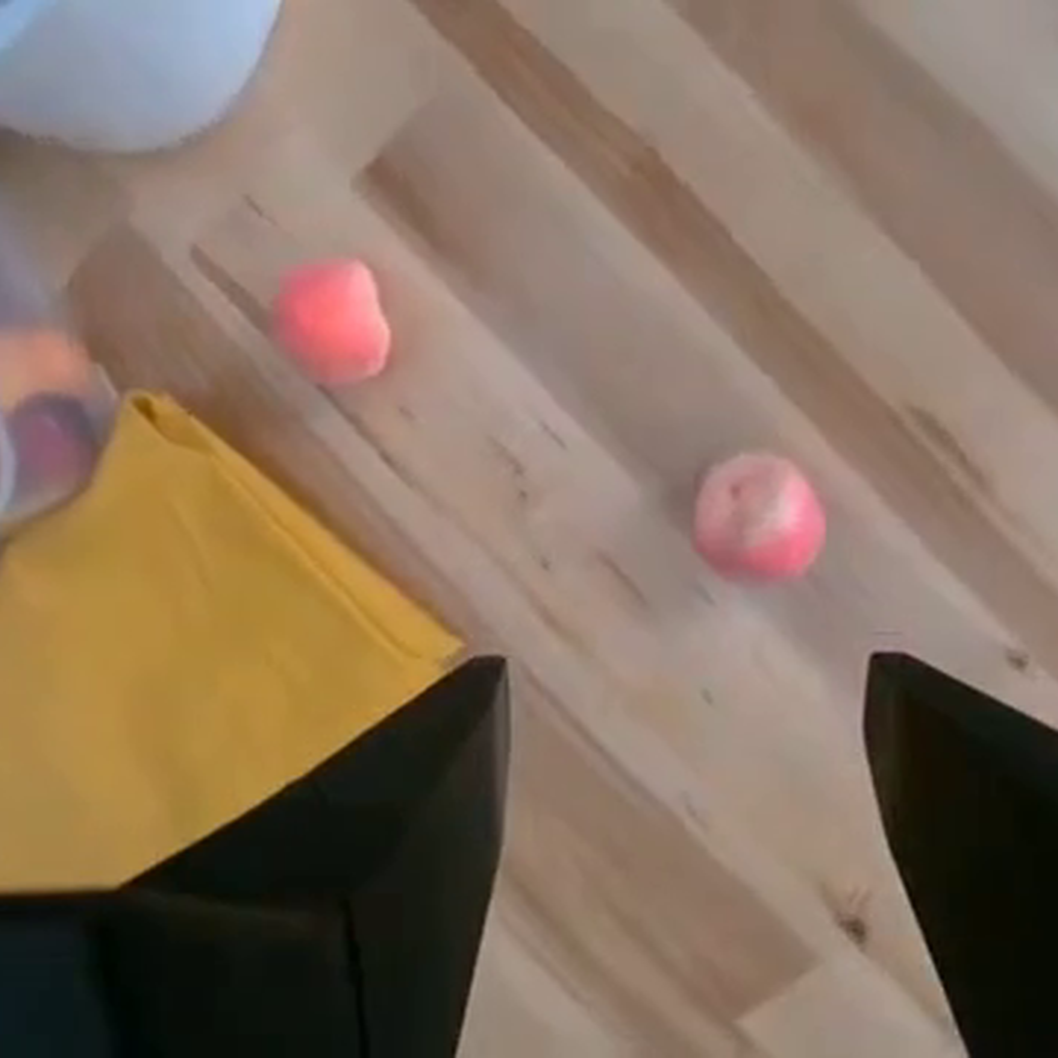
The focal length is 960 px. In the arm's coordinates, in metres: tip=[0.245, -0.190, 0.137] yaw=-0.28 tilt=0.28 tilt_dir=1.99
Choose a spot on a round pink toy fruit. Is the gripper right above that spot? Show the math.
Round pink toy fruit: pixel (756, 501)
Where the gripper would land: (749, 541)
Error right in the image ~ 0.001 m
Error up in the image ~ 0.010 m
Image right, in the arm's axes = (cos(yaw), sin(yaw)) = (cos(-0.28), sin(-0.28)) = (0.961, -0.276)
Image up, in the arm's axes = (-sin(yaw), cos(yaw)) = (0.276, 0.961)
Move = error right * image right + error up * image up = 0.001 * (0.961, -0.276) + 0.010 * (0.276, 0.961) = (0.004, 0.009) m
Target = tip + move = (0.245, -0.190) + (0.004, 0.009) = (0.249, -0.181) m
Distance to move = sqrt(0.004**2 + 0.009**2) = 0.010 m
Lined up (within 0.02 m)? 0.010 < 0.02, so yes
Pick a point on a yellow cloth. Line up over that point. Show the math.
Yellow cloth: pixel (183, 648)
Where the gripper would land: (749, 541)
Error right in the image ~ -0.161 m
Error up in the image ~ -0.039 m
Image right, in the arm's axes = (cos(yaw), sin(yaw)) = (cos(-0.28), sin(-0.28)) = (0.961, -0.276)
Image up, in the arm's axes = (-sin(yaw), cos(yaw)) = (0.276, 0.961)
Move = error right * image right + error up * image up = -0.161 * (0.961, -0.276) + (-0.039) * (0.276, 0.961) = (-0.165, 0.007) m
Target = tip + move = (0.245, -0.190) + (-0.165, 0.007) = (0.080, -0.183) m
Distance to move = sqrt((-0.165)**2 + 0.007**2) = 0.165 m
Already lined up (within 0.02 m)? 0.165 >= 0.02, so no
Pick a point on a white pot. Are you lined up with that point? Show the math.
White pot: pixel (110, 74)
Where the gripper would land: (749, 541)
Error right in the image ~ -0.143 m
Error up in the image ~ 0.104 m
Image right, in the arm's axes = (cos(yaw), sin(yaw)) = (cos(-0.28), sin(-0.28)) = (0.961, -0.276)
Image up, in the arm's axes = (-sin(yaw), cos(yaw)) = (0.276, 0.961)
Move = error right * image right + error up * image up = -0.143 * (0.961, -0.276) + 0.104 * (0.276, 0.961) = (-0.109, 0.139) m
Target = tip + move = (0.245, -0.190) + (-0.109, 0.139) = (0.136, -0.051) m
Distance to move = sqrt((-0.109)**2 + 0.139**2) = 0.177 m
Lined up (within 0.02 m)? 0.177 >= 0.02, so no
